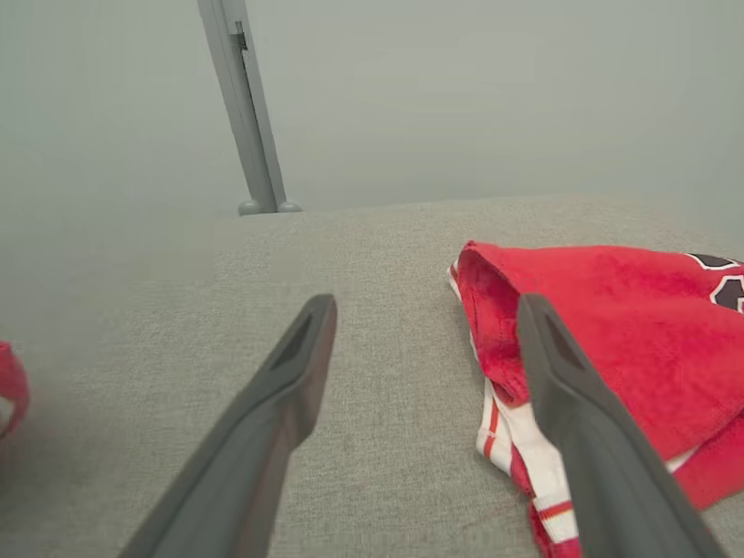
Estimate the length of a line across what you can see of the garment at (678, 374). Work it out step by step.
True span ≈ 14.1 cm
Endpoints: (632, 247), (723, 497)
Span in pixels = √((723 - 632)² + (497 - 247)²) = 266 px
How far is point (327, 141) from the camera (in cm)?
68.9
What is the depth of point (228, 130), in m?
0.682
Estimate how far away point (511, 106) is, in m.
0.679
